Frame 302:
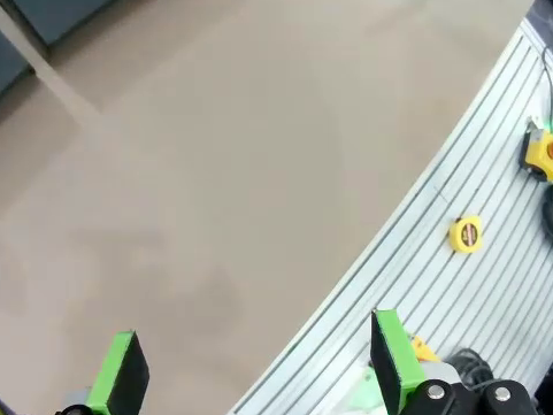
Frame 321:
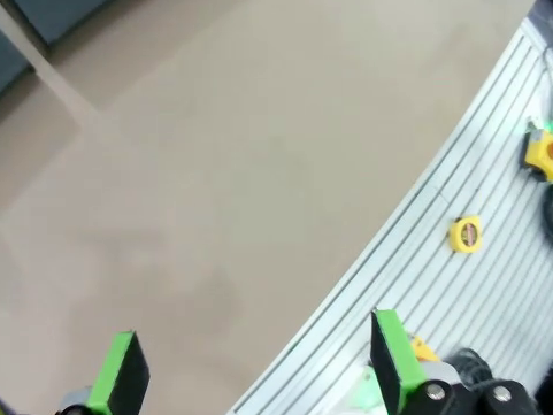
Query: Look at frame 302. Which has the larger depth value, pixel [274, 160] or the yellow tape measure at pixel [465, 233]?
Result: The yellow tape measure at pixel [465, 233]
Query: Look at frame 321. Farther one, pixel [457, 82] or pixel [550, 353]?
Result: Pixel [550, 353]
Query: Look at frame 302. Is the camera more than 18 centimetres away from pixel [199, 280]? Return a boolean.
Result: True
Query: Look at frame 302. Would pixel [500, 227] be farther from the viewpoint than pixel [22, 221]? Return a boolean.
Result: True
